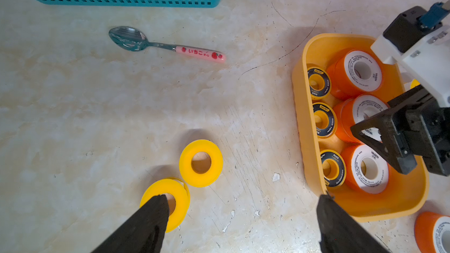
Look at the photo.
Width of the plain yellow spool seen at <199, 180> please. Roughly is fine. 57 mm
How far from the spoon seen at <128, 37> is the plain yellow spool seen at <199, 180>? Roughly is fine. 222 mm
